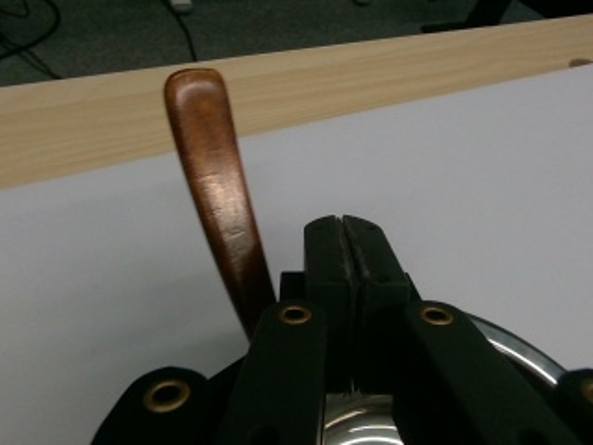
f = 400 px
In this image, the spot at column 351, row 210 is behind the wooden spoon at column 217, row 195 by roughly 11.8cm.
In terms of distance to the camera, between the spot at column 267, row 76 and the spot at column 139, row 138 the larger belongs to the spot at column 267, row 76.
The straight-line distance between the wooden spoon at column 217, row 195 and the spot at column 267, row 76 is 21.7cm.
The spot at column 62, row 75 has a depth from the camera of 119.3cm.
Of the pair the spot at column 460, row 288 and the spot at column 367, row 75, the one farther out is the spot at column 367, row 75.
The image puts the spot at column 67, row 366 at a depth of 14.5cm.
